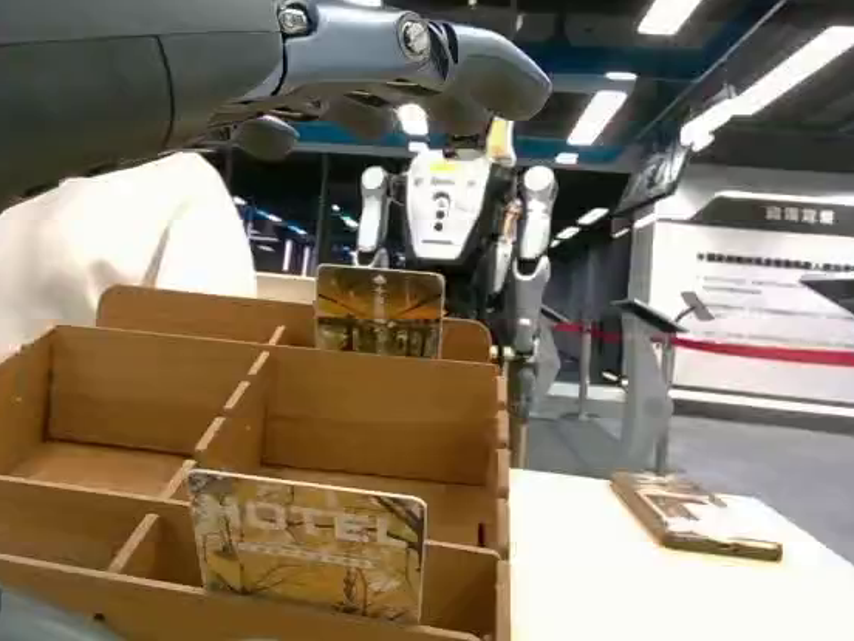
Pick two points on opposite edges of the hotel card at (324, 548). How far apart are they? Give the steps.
True size ≈ 5.3 cm
Edge pixels: (194, 532), (423, 561)
Size in the image = sqrt((423 - 194)^2 + (561 - 532)^2) = 231 px
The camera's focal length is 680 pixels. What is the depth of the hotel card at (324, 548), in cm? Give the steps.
Depth = focal length * true size / size in the image = 680 * 5.3 / 231 = 15.6 cm
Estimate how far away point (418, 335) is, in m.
0.276
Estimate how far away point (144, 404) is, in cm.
28.7
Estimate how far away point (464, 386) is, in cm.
27.3
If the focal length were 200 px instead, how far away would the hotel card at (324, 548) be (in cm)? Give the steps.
Depth = focal length * true size / size in the image = 200 * 5.3 / 231 = 4.6 cm
